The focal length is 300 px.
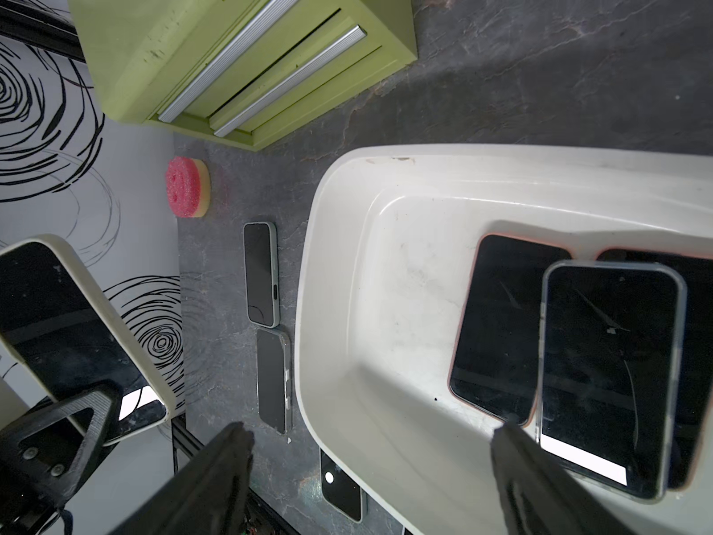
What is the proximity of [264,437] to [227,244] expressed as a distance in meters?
0.314

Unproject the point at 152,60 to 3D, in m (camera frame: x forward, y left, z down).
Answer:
(0.252, 0.165, -0.158)

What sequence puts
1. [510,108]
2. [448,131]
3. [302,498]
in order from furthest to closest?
[302,498], [448,131], [510,108]

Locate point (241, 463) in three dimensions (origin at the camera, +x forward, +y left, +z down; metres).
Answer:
(0.090, 0.034, 0.054)

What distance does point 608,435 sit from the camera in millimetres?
203

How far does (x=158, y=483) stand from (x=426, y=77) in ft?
3.187

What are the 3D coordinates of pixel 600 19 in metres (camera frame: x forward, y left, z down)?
(0.203, -0.174, -0.165)

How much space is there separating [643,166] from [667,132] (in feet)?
0.280

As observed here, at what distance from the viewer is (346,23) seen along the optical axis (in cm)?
24.8

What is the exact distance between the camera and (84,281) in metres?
0.220

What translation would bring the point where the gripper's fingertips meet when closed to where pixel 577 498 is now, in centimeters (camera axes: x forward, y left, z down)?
(-3.4, -4.2, -0.4)

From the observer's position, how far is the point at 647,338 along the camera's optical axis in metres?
0.184

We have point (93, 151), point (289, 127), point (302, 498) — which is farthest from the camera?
point (93, 151)

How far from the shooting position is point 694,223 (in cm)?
17.8

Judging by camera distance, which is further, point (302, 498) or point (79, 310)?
point (302, 498)

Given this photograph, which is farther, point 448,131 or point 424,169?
point 448,131

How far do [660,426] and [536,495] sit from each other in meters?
0.196

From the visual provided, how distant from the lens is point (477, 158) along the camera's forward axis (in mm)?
198

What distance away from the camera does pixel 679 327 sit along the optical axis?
0.173 m

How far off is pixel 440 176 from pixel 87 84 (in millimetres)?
701

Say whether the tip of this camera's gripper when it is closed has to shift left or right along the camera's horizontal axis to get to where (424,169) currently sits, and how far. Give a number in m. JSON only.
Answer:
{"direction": "right", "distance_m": 0.053}

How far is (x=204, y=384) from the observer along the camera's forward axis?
2.103 feet

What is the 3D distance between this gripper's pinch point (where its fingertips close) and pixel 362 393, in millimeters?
275

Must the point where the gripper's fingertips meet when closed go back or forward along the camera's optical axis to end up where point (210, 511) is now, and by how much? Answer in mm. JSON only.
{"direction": "back", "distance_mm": 17}

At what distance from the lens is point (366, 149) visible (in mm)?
242

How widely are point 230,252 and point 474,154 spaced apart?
455 mm

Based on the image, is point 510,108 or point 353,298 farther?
point 353,298
